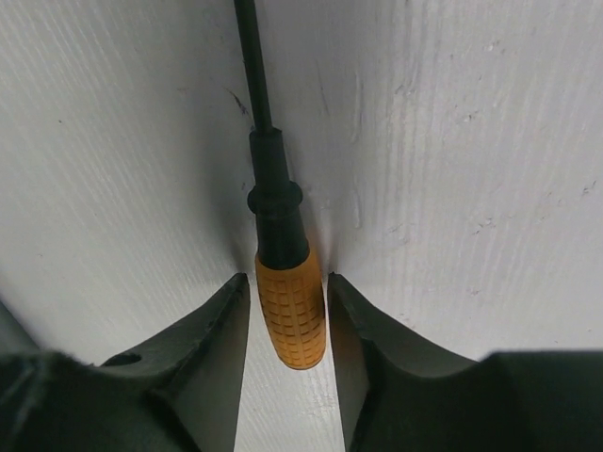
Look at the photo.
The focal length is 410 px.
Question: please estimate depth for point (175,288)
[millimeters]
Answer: Its depth is about 157 mm.

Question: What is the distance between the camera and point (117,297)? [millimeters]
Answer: I'd estimate 161 mm.

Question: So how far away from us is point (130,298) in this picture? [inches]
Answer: About 6.4 in from the camera.

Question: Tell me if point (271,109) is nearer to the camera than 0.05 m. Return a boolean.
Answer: False

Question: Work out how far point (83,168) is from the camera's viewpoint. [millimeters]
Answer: It's about 120 mm away.

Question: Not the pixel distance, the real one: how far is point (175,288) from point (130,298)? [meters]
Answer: approx 0.021 m

